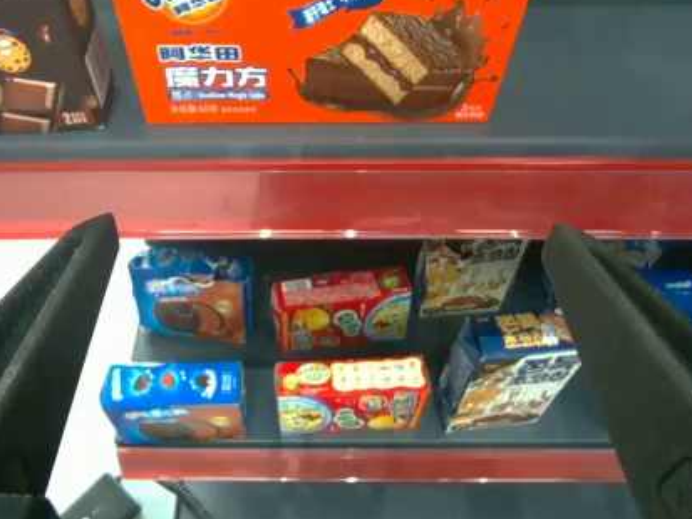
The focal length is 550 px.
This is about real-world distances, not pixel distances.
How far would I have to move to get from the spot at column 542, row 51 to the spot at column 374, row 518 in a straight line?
It's about 73.8cm.

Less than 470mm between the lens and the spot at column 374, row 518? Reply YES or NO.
NO.

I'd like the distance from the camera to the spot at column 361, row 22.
Roughly 21.9cm from the viewpoint.

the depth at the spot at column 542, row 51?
Estimated at 31.8cm.

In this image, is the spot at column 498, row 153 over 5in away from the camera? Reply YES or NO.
YES.

